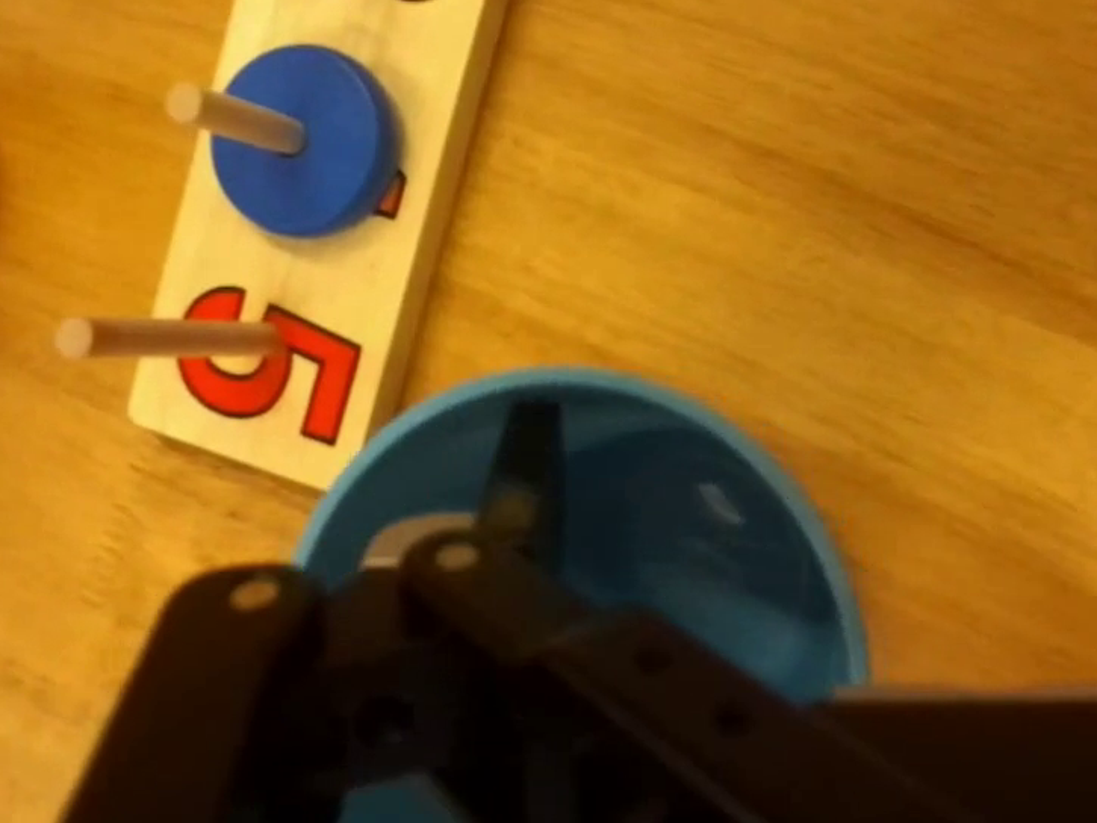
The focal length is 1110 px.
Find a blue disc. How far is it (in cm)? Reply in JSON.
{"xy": [306, 194], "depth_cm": 22.0}
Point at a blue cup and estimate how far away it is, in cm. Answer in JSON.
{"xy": [696, 534], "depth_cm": 21.6}
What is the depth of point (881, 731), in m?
0.09
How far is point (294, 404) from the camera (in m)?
0.23
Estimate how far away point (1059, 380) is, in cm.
20.5
